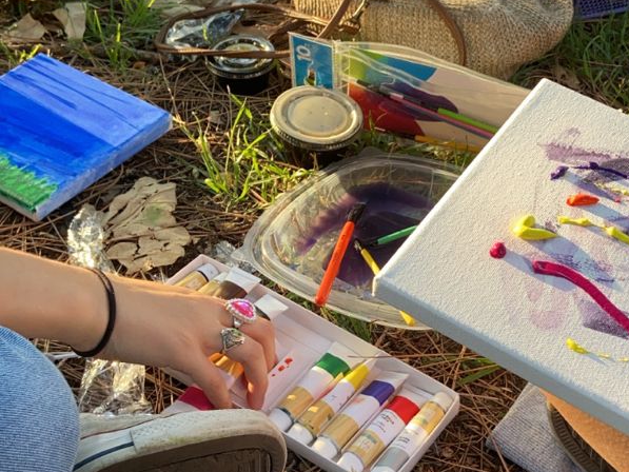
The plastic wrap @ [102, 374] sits 4.4 feet from the camera.
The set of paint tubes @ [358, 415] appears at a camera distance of 4.2 feet.
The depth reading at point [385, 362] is 4.4 feet.
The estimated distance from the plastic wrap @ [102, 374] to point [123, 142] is 1.0 feet.
